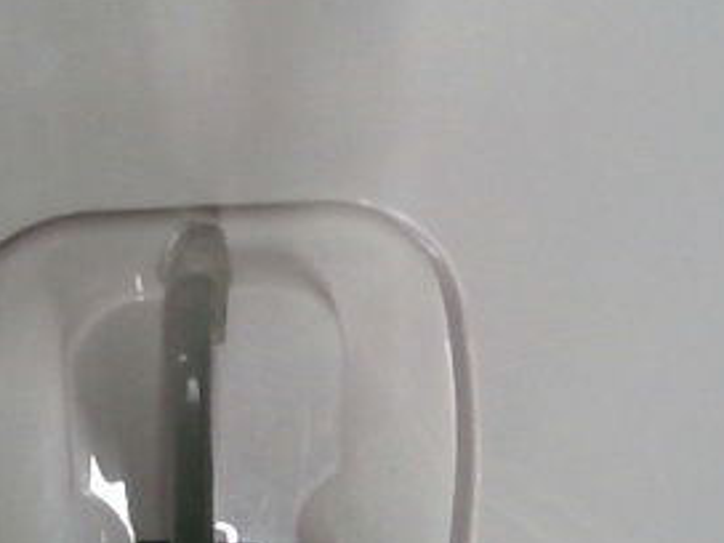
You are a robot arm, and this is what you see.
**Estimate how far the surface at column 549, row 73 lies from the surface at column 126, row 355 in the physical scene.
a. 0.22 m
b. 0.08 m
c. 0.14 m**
b

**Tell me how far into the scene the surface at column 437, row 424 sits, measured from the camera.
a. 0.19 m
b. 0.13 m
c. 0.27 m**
a

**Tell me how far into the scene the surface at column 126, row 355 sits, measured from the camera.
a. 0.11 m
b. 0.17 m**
b

